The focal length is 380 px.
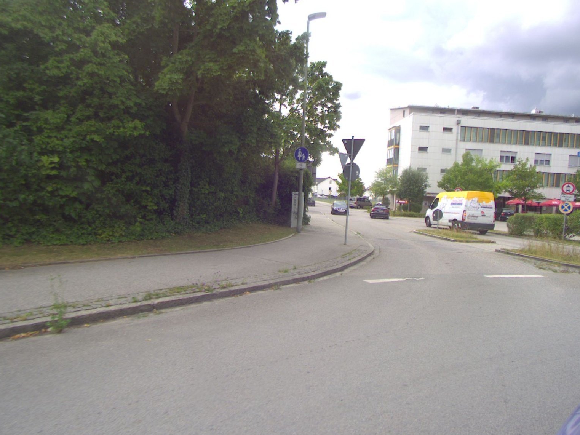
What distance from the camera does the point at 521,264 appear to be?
32.4 ft

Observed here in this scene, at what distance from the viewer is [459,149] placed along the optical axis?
52660 millimetres

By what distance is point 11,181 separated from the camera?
735 centimetres

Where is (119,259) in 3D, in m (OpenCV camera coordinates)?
(-3.27, 0.77, 7.26)

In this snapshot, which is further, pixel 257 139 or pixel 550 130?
pixel 550 130

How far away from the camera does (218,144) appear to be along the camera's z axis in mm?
9856

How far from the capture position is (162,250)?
8486mm

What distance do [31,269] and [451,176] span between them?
176 ft

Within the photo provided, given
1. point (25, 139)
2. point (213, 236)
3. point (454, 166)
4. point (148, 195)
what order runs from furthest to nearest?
1. point (454, 166)
2. point (213, 236)
3. point (148, 195)
4. point (25, 139)

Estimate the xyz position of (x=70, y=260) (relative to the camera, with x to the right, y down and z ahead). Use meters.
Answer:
(-3.95, 0.75, 6.83)

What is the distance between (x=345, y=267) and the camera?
848 centimetres

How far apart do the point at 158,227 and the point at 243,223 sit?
201 inches

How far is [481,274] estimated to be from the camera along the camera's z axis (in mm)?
8292

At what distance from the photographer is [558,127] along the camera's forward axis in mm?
53345

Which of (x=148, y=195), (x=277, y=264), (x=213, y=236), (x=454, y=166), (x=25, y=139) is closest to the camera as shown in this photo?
(x=277, y=264)

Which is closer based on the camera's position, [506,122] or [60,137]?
[60,137]

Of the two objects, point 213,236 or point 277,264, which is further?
point 213,236

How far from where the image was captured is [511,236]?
20.5m

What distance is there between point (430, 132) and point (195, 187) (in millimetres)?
48156

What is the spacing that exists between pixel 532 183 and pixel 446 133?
12.6 meters

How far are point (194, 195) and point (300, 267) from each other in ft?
16.7

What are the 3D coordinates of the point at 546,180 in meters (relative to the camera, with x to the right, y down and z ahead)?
(30.17, -4.15, 44.19)

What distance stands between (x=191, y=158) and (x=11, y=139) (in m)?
4.29
